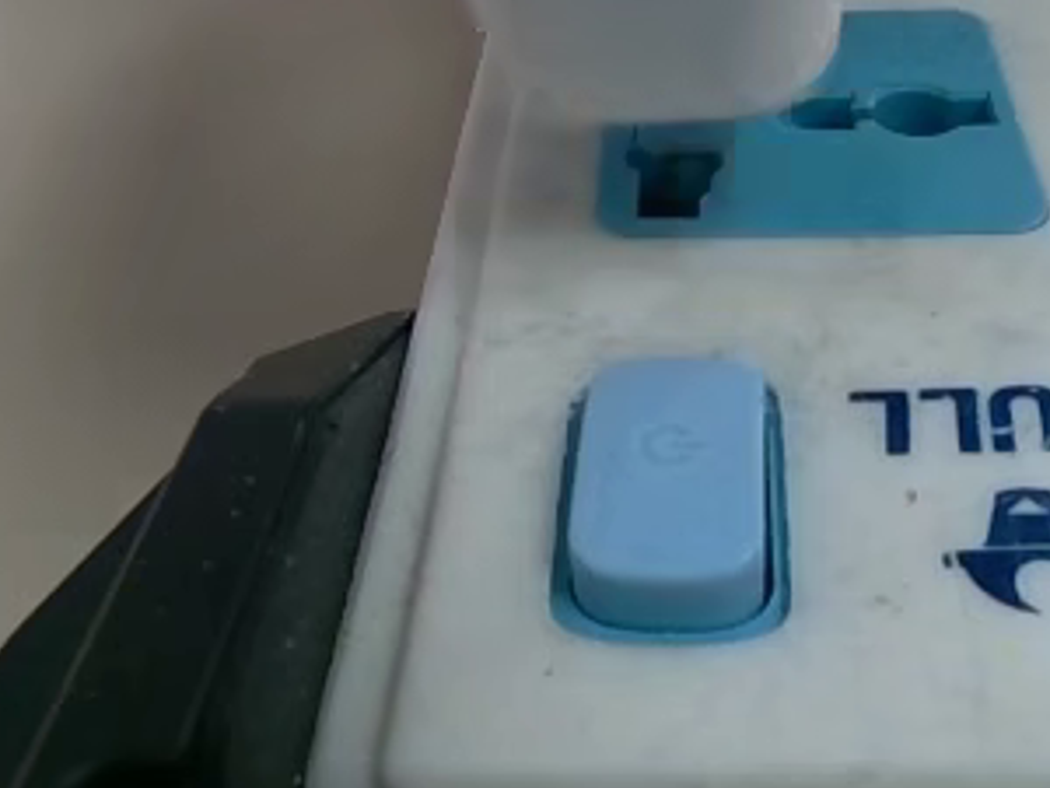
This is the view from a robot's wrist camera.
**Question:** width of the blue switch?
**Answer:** ~11 millimeters

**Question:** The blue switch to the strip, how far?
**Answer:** ~16 millimeters

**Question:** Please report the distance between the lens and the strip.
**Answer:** ~75 millimeters

